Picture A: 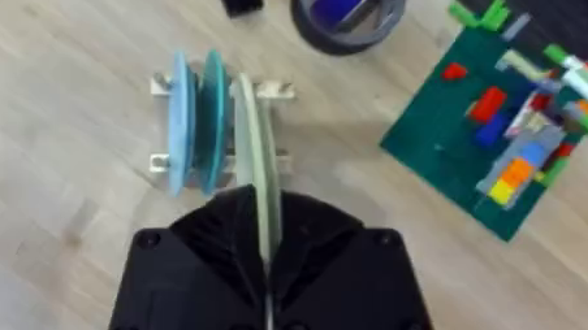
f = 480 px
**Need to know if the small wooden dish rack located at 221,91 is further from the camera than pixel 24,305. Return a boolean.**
false

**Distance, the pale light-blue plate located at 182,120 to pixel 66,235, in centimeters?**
roughly 18.5 centimeters

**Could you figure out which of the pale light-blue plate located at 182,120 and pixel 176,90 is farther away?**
pixel 176,90

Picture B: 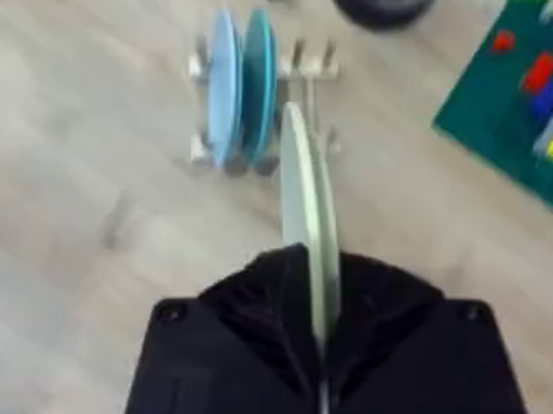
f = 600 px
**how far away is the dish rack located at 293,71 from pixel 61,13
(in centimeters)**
roughly 20.0 centimeters

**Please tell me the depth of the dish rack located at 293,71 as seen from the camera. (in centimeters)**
roughly 51.2 centimeters

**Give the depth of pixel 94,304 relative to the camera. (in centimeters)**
roughly 49.6 centimeters

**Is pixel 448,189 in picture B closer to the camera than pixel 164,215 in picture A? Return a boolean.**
false

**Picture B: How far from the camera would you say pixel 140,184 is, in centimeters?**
roughly 51.0 centimeters

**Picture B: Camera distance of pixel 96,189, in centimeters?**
roughly 50.7 centimeters

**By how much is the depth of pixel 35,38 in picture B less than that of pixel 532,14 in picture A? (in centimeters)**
91.8 centimeters

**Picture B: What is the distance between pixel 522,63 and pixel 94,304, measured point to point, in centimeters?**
roughly 43.0 centimeters

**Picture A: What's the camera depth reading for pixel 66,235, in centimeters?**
roughly 41.1 centimeters

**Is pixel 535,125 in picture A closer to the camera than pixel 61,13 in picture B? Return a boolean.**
true

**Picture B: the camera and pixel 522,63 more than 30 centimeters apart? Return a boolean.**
true

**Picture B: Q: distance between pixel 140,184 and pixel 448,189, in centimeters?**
roughly 26.6 centimeters

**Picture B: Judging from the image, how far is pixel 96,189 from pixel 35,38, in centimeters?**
roughly 13.7 centimeters

